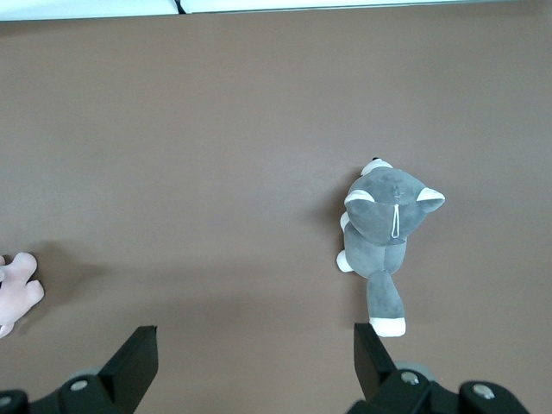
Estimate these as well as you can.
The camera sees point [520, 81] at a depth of 617 millimetres.
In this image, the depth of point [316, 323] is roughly 611 millimetres.
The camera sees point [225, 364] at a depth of 609 millimetres.
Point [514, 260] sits 613 millimetres from the camera.
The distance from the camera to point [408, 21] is 619 millimetres.
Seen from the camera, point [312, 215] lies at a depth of 614 millimetres.
